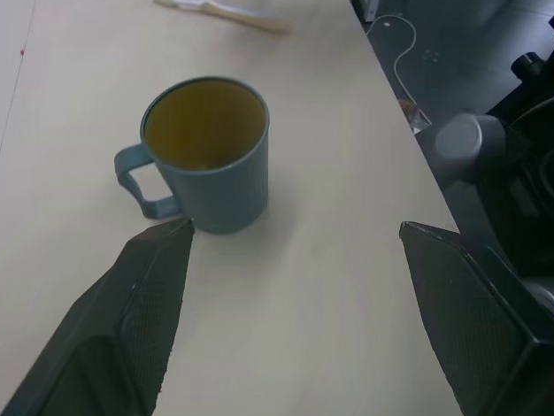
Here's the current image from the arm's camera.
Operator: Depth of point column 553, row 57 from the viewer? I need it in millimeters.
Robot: The estimated depth of point column 553, row 57 from the camera is 466 mm.
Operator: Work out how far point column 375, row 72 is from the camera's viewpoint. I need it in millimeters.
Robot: Relative to the camera, point column 375, row 72 sits at a depth of 372 mm.
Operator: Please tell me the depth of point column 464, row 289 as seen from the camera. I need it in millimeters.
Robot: From the look of it, point column 464, row 289 is 71 mm from the camera.
